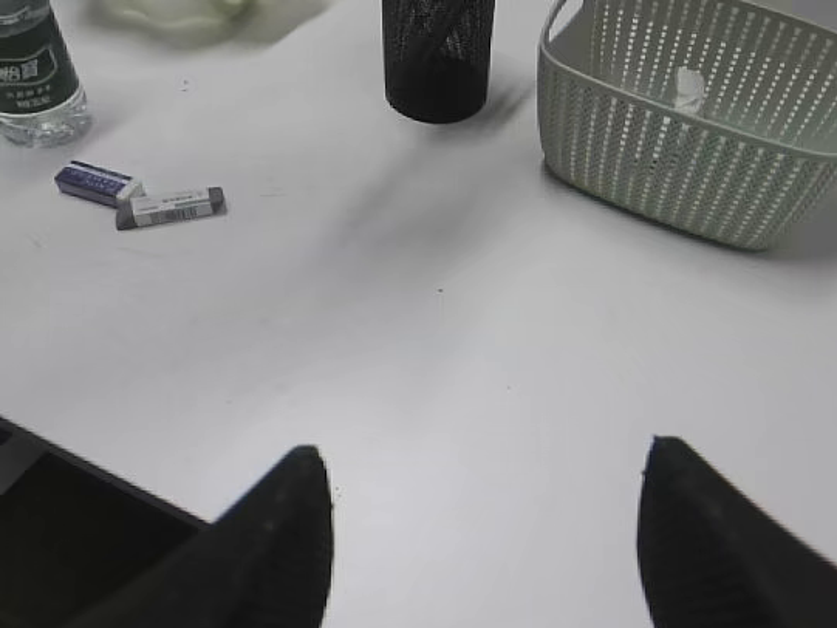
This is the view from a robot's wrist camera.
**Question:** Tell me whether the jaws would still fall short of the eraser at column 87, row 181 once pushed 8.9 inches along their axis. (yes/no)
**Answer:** yes

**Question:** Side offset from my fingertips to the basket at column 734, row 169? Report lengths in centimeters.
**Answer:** 14.4 centimeters right

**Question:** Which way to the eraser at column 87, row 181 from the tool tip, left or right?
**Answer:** left

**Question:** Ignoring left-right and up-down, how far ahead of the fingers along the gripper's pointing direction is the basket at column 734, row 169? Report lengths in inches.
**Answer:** 13.1 inches

